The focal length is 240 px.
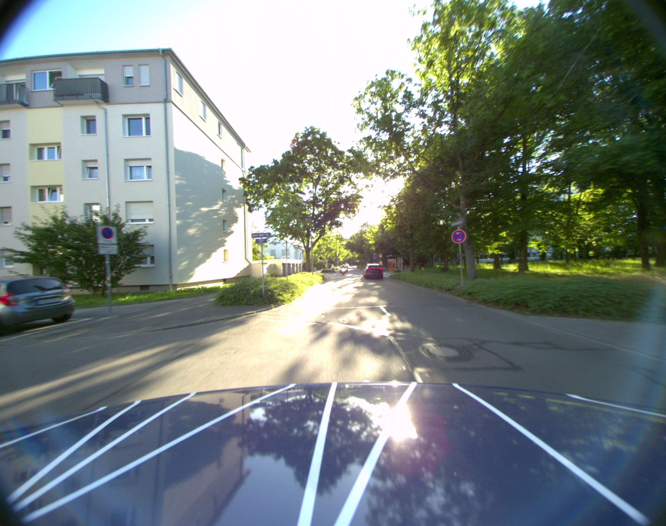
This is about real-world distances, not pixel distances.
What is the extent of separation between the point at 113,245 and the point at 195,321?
3821 millimetres

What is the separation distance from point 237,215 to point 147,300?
13767 mm

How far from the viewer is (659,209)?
9135mm

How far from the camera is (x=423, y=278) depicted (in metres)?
16.4

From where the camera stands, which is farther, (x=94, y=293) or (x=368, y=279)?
(x=368, y=279)

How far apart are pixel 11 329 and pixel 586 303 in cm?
1454

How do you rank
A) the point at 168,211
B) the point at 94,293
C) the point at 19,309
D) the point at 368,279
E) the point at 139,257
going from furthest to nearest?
the point at 368,279 → the point at 168,211 → the point at 139,257 → the point at 94,293 → the point at 19,309

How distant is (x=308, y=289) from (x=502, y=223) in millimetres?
12909

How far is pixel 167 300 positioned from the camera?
11.3 metres

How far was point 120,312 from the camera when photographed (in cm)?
926

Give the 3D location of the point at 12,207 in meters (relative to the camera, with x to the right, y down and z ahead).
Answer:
(-20.42, -3.55, 15.19)

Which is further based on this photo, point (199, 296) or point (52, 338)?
point (199, 296)

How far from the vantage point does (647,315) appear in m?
5.26

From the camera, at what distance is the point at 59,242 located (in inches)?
430

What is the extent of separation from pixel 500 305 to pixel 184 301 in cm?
1334

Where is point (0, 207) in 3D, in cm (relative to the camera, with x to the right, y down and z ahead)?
(-2122, -355, 1523)

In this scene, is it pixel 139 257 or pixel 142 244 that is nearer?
pixel 139 257

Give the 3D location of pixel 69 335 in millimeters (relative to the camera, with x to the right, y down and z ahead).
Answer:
(-7235, 2000, 6508)

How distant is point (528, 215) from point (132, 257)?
2167 centimetres

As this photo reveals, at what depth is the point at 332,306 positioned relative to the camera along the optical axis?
32.1 ft

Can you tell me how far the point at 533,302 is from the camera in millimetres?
6619

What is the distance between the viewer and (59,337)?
20.9 ft

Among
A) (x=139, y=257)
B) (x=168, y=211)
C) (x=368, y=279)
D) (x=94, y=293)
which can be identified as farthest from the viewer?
(x=368, y=279)
